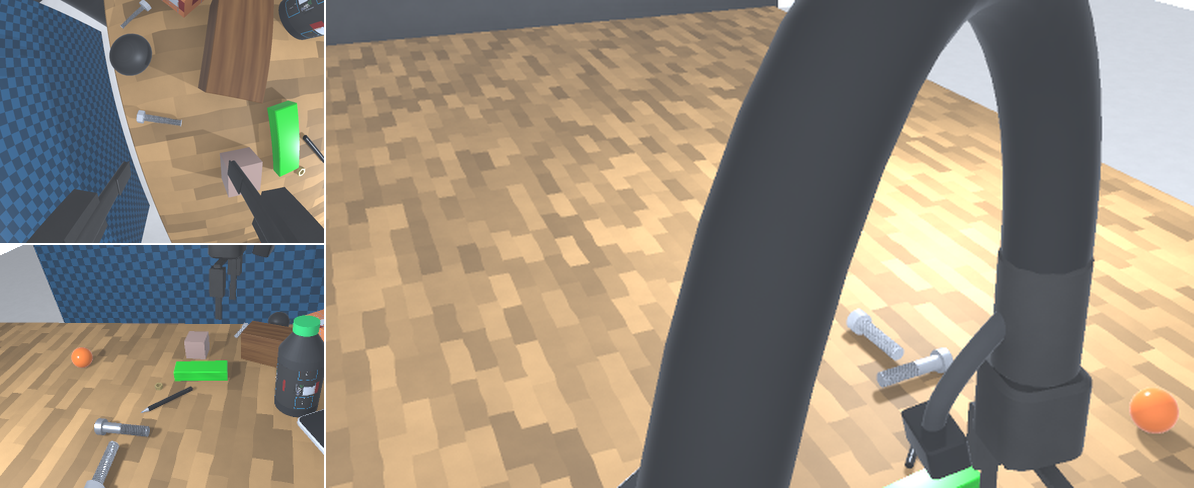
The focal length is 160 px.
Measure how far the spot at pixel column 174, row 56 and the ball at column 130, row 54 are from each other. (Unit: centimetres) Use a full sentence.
The vector from the spot at pixel column 174, row 56 to the ball at column 130, row 54 has a length of 5.3 cm.

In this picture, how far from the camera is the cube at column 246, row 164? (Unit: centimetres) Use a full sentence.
The estimated depth of the cube at column 246, row 164 from the camera is 14.4 cm.

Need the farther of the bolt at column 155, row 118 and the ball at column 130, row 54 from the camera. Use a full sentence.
Depth comparison of the bolt at column 155, row 118 and the ball at column 130, row 54: the farther is the bolt.

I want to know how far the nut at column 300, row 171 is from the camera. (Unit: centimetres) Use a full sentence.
From the look of it, the nut at column 300, row 171 is 17.6 cm from the camera.

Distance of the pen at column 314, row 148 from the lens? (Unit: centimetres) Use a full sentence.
From the viewpoint of this photo, the pen at column 314, row 148 is 15.6 cm away.

